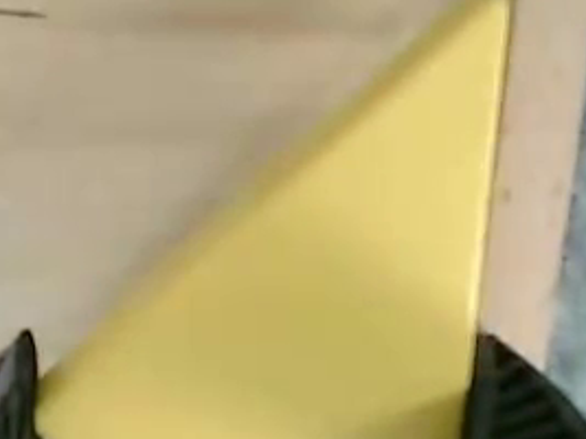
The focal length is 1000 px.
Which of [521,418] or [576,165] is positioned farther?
[576,165]

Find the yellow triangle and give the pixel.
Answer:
[339, 268]

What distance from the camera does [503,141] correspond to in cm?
11.9

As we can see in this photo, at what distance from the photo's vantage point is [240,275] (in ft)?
0.323

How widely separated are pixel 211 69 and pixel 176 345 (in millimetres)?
32

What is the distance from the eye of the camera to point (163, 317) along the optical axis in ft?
0.325

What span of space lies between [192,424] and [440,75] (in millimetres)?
42

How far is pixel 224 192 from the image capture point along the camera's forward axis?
120 millimetres

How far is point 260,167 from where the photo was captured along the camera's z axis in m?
0.119

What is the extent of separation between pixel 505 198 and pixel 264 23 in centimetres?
3.6

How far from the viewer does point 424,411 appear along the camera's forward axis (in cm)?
10.3

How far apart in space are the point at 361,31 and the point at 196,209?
0.094 feet

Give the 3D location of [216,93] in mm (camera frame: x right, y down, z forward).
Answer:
(-9, -14, 114)

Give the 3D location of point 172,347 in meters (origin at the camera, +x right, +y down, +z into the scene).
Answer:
(-0.012, 0.013, 0.100)

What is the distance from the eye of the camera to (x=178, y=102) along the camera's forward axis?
114mm

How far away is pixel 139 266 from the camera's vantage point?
122 mm

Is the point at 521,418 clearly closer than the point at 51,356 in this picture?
Yes
